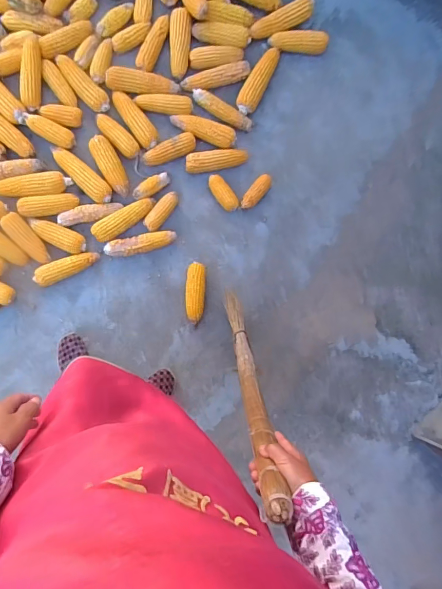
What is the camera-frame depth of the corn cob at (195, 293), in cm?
115.6
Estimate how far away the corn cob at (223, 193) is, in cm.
116.7
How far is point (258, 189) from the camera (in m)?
1.156
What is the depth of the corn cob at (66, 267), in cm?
112.6
